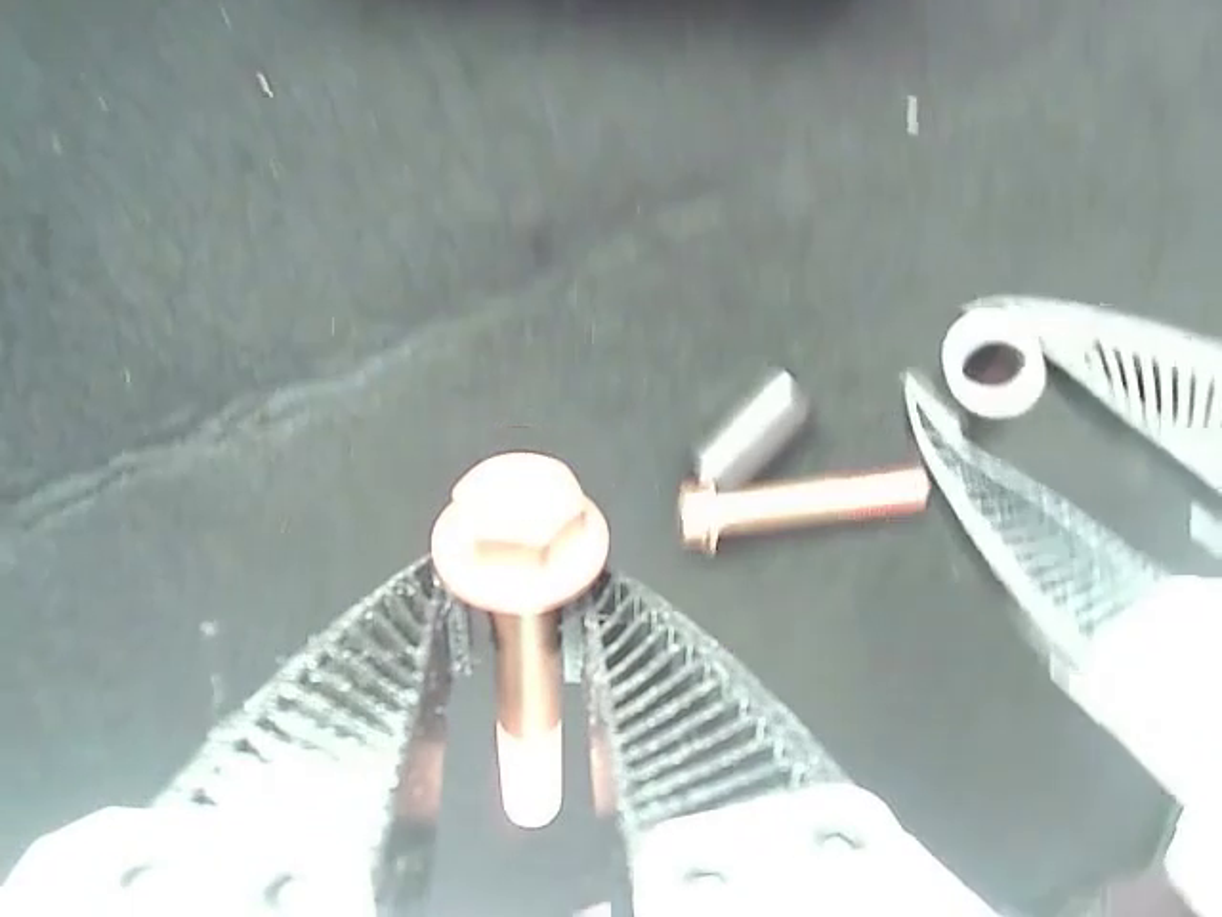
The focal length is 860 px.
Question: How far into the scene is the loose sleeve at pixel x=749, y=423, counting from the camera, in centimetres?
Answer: 26.2 centimetres

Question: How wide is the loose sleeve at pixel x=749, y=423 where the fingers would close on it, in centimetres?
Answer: 1.9 centimetres

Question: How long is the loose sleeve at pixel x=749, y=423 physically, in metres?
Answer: 0.041 metres

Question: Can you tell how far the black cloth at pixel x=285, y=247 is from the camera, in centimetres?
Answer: 27.1 centimetres

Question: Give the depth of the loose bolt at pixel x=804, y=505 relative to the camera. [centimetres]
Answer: 26.3 centimetres

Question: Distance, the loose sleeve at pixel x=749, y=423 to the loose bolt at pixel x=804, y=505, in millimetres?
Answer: 30 millimetres

